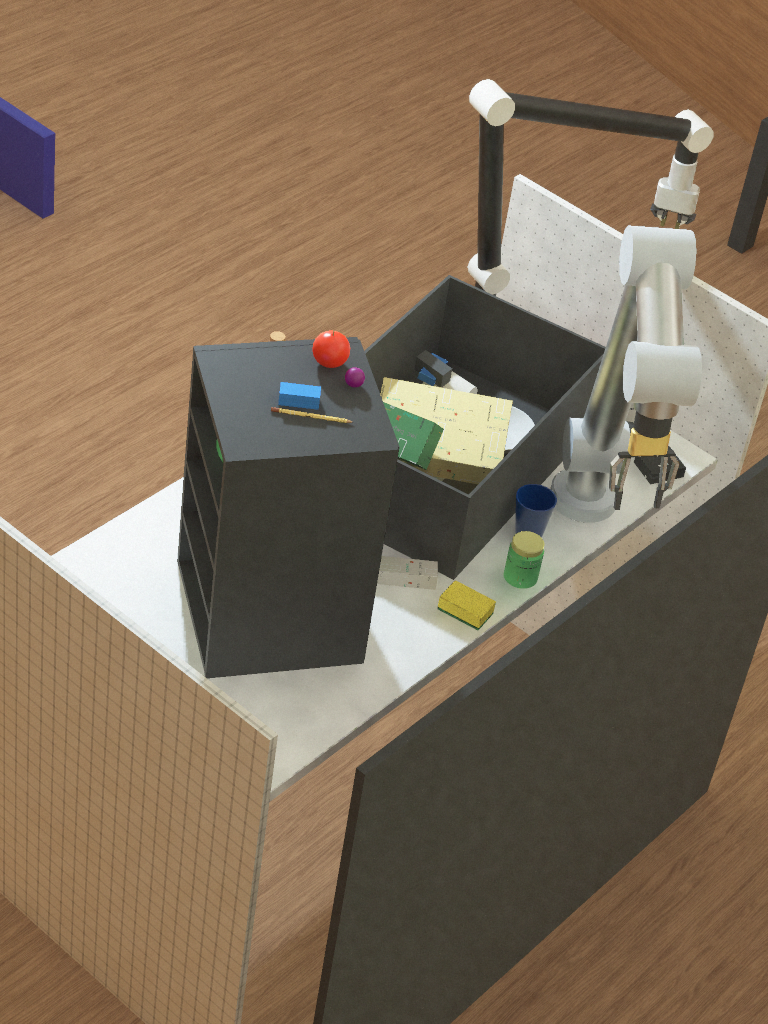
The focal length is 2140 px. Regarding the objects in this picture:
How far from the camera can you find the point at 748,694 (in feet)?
17.780

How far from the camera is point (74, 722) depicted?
4108mm

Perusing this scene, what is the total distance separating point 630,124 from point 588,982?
6.132 feet

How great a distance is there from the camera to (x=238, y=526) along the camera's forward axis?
12.241 feet

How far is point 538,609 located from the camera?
5412 mm

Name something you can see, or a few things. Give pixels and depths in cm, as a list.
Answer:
- block (299, 395): 373.2 cm
- sponge (466, 605): 415.4 cm

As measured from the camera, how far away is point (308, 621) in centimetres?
393.9

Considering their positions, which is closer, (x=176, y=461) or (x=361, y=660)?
(x=361, y=660)

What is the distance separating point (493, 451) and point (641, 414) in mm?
564

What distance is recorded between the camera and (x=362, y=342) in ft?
20.667

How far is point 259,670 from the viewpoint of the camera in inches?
157.43

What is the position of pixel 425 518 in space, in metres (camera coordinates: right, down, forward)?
(0.081, 0.013, 4.202)

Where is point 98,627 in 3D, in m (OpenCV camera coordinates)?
(-0.517, 0.209, 3.882)

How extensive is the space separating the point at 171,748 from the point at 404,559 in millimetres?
635

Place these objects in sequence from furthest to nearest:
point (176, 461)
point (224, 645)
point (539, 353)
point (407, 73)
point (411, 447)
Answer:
point (407, 73) → point (176, 461) → point (539, 353) → point (411, 447) → point (224, 645)

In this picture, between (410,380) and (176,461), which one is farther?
(176,461)

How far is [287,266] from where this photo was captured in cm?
653.3

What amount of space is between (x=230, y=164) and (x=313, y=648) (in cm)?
324.1
